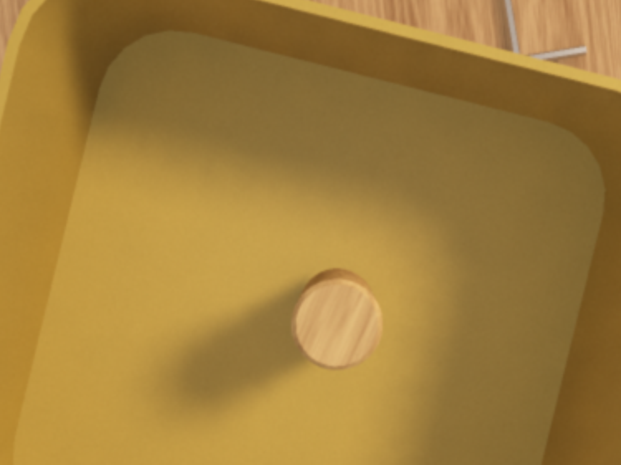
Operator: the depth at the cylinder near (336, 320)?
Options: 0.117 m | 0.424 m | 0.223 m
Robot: 0.223 m
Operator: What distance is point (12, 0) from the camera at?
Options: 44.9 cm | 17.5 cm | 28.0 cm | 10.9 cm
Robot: 28.0 cm
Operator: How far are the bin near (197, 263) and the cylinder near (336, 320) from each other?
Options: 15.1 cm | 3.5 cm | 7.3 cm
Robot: 7.3 cm
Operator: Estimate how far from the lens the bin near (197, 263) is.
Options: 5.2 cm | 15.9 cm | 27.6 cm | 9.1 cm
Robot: 27.6 cm
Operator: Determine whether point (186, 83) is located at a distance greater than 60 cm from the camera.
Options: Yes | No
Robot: No
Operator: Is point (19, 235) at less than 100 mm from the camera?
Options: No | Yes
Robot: No
